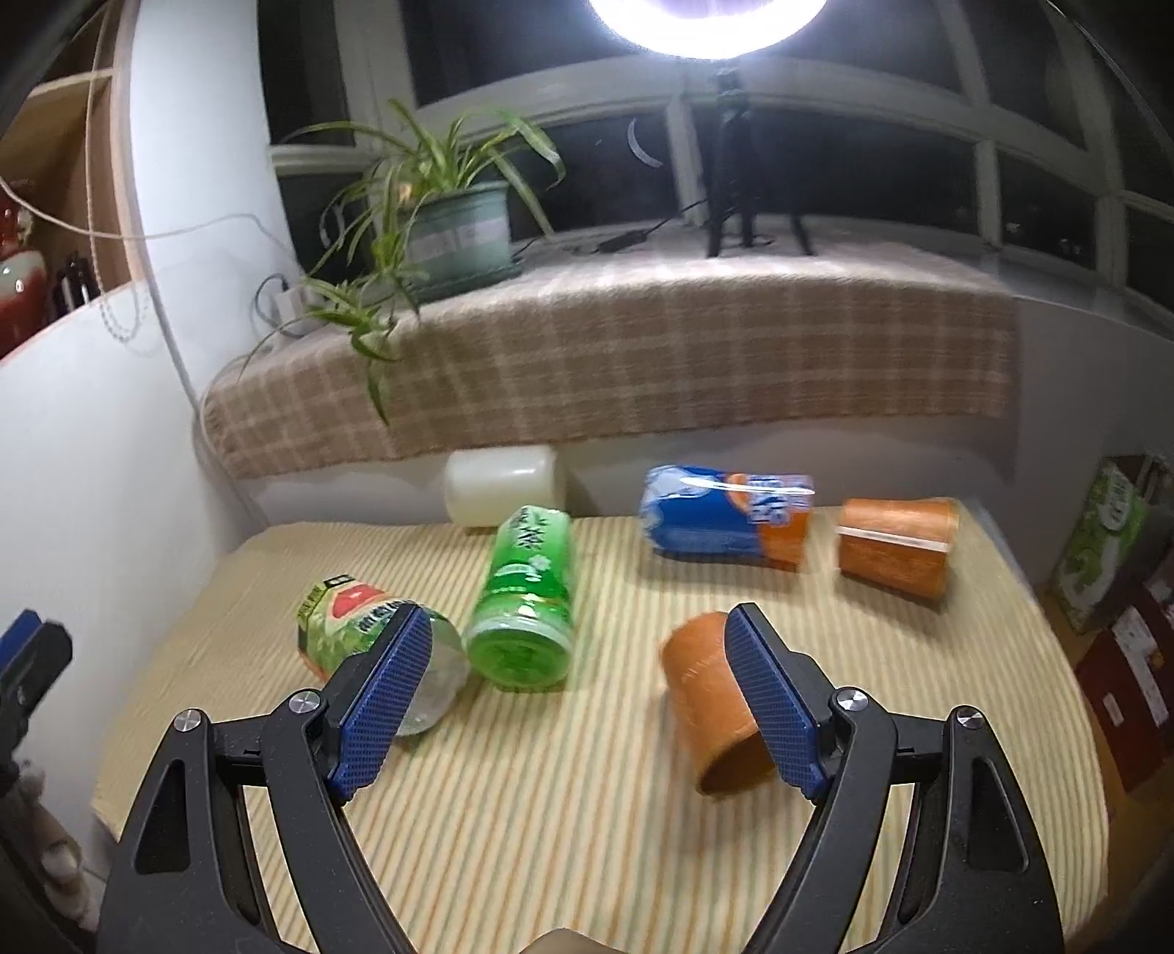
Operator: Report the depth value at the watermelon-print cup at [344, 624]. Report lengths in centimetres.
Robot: 22.7 cm
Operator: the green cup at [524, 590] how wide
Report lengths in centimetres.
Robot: 5.8 cm
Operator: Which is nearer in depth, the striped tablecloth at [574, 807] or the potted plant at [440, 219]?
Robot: the striped tablecloth
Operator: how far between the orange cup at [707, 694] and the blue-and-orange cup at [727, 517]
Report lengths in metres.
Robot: 0.142 m
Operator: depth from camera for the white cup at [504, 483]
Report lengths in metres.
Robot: 0.377 m
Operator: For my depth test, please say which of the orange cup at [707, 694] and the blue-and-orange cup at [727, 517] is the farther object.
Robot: the blue-and-orange cup
